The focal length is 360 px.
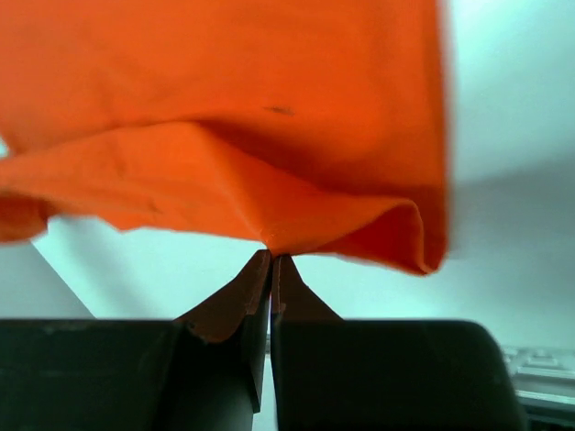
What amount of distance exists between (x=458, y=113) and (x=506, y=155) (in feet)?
0.101

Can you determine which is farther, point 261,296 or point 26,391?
point 261,296

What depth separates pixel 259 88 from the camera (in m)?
0.233

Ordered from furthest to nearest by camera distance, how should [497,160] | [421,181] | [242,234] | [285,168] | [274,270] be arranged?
[242,234] → [285,168] → [421,181] → [497,160] → [274,270]

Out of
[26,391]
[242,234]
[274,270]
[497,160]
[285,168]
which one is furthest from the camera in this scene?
[242,234]

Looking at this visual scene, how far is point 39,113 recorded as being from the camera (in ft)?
1.227

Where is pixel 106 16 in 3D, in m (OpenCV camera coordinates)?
(-0.135, -0.148, 0.267)

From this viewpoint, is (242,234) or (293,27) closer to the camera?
(293,27)

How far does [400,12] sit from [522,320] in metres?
0.188

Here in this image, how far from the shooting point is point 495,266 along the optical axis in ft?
0.674

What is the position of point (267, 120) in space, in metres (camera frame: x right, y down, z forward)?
(-0.014, -0.063, 0.242)

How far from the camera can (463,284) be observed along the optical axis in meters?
0.224

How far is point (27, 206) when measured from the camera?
42.1 centimetres

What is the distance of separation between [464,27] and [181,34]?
0.575 feet

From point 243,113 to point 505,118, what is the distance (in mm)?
159

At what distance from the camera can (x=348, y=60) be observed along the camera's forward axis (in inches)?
7.60

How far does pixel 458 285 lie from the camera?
0.227 m

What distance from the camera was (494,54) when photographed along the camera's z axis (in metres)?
0.156

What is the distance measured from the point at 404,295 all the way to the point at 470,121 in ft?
0.434

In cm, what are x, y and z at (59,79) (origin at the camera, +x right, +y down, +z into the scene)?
(-21.4, -12.7, 33.4)

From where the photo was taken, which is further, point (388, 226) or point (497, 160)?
point (388, 226)

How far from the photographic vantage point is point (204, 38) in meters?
0.233

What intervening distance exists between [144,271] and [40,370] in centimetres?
51.4
